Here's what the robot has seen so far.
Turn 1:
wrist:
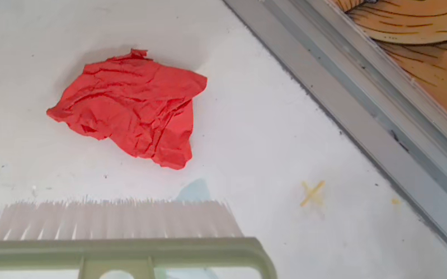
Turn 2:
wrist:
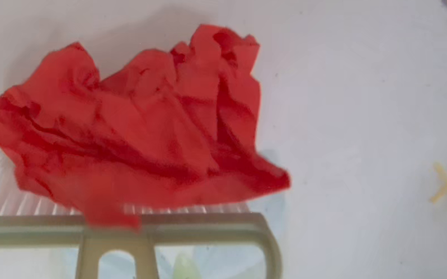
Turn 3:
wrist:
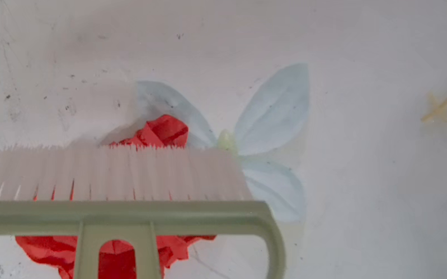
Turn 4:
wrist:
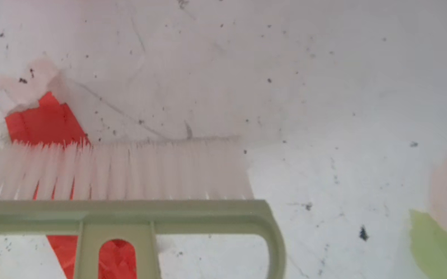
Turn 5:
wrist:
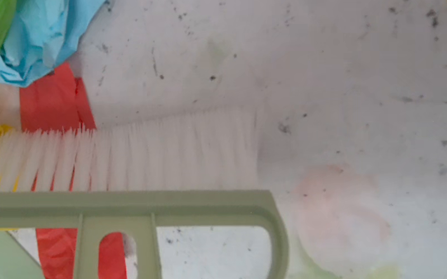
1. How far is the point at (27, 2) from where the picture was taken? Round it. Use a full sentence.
From the lens, the point at (27, 2) is about 14 cm away.
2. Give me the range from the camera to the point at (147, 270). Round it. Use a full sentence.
Judging by eye, the point at (147, 270) is 9 cm from the camera.
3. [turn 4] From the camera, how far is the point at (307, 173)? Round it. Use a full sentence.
Seen from the camera, the point at (307, 173) lies at a depth of 18 cm.
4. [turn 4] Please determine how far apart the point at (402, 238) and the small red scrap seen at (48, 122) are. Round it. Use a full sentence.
The distance of the point at (402, 238) from the small red scrap seen at (48, 122) is about 16 cm.
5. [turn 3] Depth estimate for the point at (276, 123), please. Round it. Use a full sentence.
Judging by eye, the point at (276, 123) is 24 cm from the camera.
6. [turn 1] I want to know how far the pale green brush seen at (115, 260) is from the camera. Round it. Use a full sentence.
The image puts the pale green brush seen at (115, 260) at a depth of 9 cm.
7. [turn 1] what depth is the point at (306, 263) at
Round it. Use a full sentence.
In camera coordinates, the point at (306, 263) has a depth of 29 cm.
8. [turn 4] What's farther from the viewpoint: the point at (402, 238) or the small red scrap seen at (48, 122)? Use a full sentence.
Looking at the point at (402, 238) and the small red scrap seen at (48, 122), the one further back is the point at (402, 238).
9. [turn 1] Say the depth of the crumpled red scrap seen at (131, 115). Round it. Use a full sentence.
Along the camera's viewing axis, the crumpled red scrap seen at (131, 115) is 28 cm out.
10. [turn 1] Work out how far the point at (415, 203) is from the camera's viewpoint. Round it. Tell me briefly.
The point at (415, 203) sits 31 cm from the camera.
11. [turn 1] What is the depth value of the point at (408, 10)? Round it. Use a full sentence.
From the lens, the point at (408, 10) is about 34 cm away.
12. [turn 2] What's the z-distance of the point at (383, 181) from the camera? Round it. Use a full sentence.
From the lens, the point at (383, 181) is about 19 cm away.
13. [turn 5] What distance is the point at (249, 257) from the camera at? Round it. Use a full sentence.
The camera is separated from the point at (249, 257) by 16 cm.
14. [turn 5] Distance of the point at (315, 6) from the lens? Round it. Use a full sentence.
From where the picture was taken, the point at (315, 6) is about 16 cm away.
